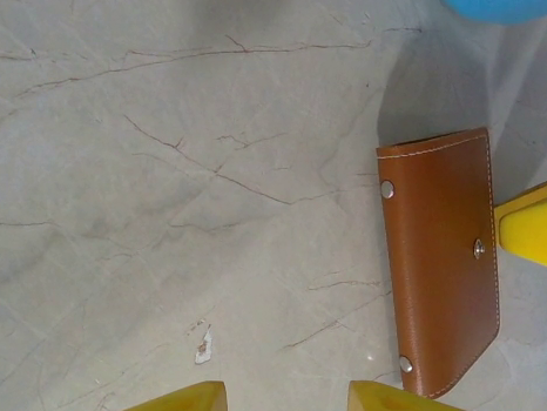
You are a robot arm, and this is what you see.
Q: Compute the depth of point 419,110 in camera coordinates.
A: Measured from the camera, point 419,110 is 20.4 centimeters away.
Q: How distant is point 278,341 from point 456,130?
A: The real-world distance between point 456,130 and point 278,341 is approximately 13.6 centimeters.
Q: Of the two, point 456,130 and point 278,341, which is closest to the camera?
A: When point 456,130 and point 278,341 are compared by distance to the camera, the closer is point 278,341.
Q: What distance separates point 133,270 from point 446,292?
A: The 3D distance between point 133,270 and point 446,292 comes to 12.8 centimeters.
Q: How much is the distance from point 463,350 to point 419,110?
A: Measured point to point, point 463,350 and point 419,110 are 10.8 centimeters apart.
